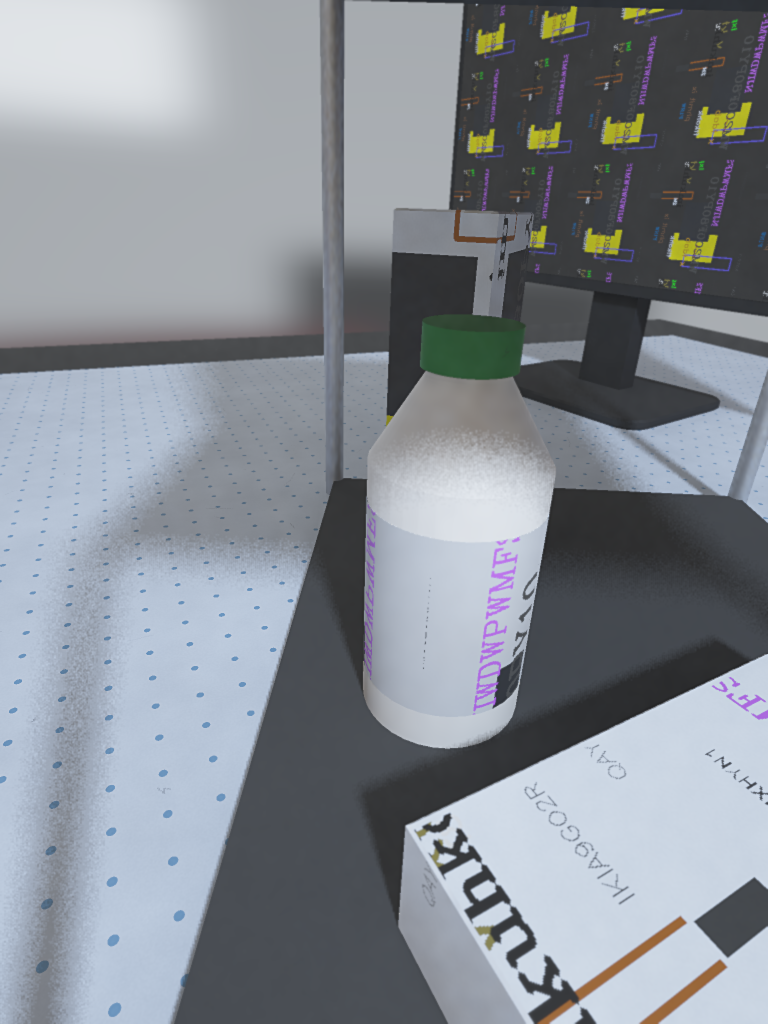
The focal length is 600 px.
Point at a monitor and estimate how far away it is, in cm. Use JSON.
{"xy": [621, 177], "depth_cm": 59.3}
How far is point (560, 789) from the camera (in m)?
0.15
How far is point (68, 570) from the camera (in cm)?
32.6
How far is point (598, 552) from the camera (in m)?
0.34
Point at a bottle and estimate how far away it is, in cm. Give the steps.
Pixel: (454, 539)
Opposite edges: (366, 528), (545, 533)
Apparent size = √((545 - 366)² + (533 - 528)²) = 179 px
Physical size ≈ 5.6 cm
Depth = focal length × physical size / apparent size = 600 × 5.6 / 179 = 18.8 cm
